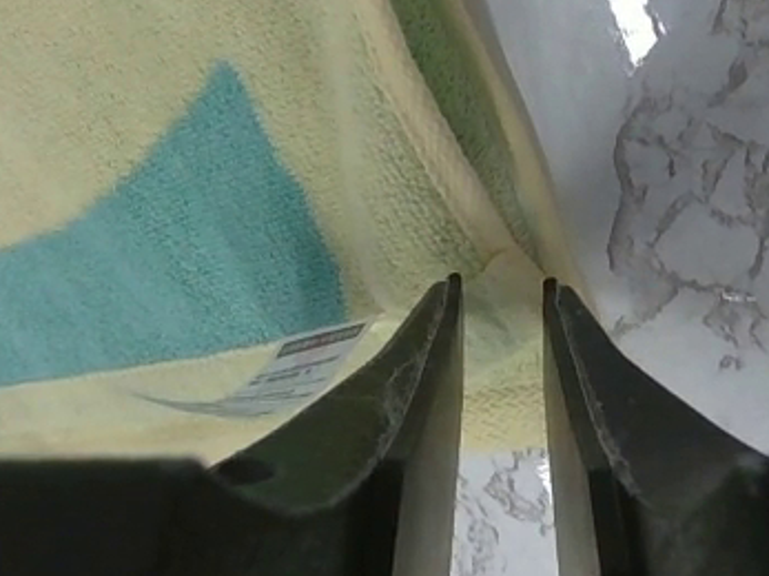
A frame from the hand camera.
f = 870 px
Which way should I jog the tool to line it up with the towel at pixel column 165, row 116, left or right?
Left
